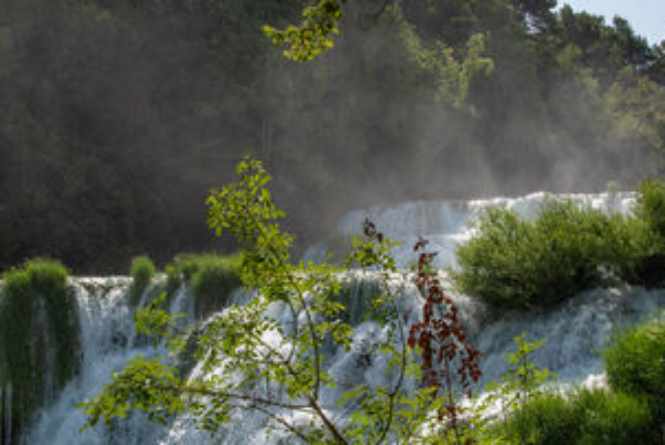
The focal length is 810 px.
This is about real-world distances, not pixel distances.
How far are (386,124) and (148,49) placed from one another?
8.78 m

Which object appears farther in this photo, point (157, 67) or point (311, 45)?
point (157, 67)

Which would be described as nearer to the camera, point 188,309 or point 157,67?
point 188,309

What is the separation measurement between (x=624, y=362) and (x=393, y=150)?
23703 mm

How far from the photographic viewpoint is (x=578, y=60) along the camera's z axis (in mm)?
42104

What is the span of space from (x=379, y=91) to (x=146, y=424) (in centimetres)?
2049

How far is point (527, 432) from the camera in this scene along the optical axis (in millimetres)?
6355

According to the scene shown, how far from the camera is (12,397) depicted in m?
11.5

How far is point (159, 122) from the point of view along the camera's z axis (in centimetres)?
2774

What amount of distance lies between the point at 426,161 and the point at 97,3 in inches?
514

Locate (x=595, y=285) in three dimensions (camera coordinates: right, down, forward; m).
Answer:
(3.34, 0.80, 10.16)

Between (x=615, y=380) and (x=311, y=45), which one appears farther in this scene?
(x=615, y=380)

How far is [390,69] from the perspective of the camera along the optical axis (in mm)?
29410

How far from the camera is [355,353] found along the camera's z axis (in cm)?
986

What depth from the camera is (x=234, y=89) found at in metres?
27.7

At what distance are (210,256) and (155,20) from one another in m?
16.7

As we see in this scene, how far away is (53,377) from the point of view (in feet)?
39.0

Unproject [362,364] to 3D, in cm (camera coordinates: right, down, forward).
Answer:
(37, 174, 987)

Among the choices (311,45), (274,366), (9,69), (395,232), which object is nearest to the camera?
(274,366)

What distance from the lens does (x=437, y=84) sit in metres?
30.7

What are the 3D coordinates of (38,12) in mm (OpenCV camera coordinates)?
(-9503, -6798, 26676)

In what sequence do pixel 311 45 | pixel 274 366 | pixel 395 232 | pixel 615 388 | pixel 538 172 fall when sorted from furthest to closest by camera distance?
pixel 538 172, pixel 395 232, pixel 615 388, pixel 311 45, pixel 274 366

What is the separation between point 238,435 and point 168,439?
1.40 meters
